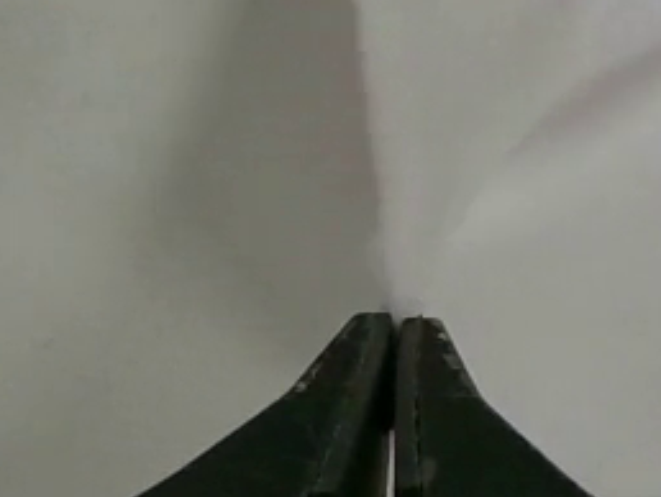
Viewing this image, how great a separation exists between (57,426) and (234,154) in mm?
94

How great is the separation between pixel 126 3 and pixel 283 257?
0.089 m

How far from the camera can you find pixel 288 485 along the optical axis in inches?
3.37

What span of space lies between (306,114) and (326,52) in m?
0.022

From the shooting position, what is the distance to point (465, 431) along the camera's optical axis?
97mm

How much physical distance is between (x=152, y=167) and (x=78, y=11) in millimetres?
50

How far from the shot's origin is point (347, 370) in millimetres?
119

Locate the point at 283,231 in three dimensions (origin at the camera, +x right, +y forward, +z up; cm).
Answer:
(-1.4, 31.5, 0.5)

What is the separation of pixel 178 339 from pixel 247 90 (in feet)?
0.260

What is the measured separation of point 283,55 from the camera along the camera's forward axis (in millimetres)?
319

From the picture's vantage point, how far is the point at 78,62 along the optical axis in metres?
0.294

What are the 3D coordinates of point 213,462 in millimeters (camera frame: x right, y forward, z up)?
(-10, 92, -19)

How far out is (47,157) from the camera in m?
0.289

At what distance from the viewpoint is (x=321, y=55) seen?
325mm

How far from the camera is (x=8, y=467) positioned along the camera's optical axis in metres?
0.278

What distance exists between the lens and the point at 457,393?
0.108 m

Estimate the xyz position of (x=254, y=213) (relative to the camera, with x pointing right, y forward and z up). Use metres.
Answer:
(-0.023, 0.312, 0.011)
